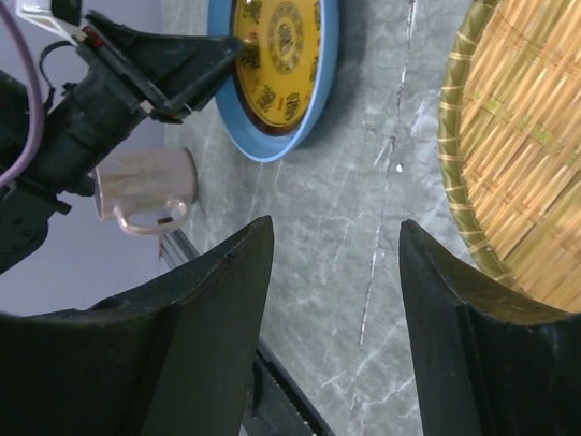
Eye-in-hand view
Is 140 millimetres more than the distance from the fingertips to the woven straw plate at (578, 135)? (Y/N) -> Y
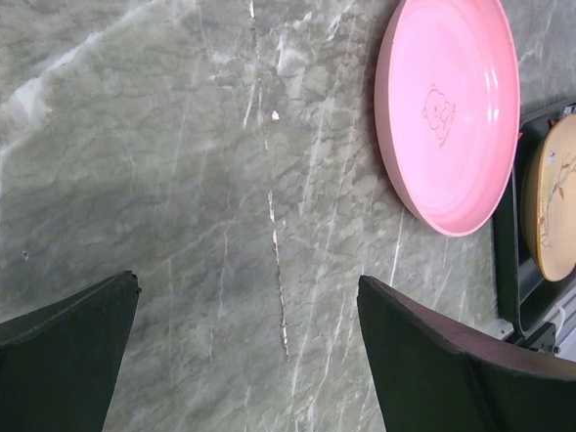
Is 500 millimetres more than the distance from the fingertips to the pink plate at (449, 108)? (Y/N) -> Y
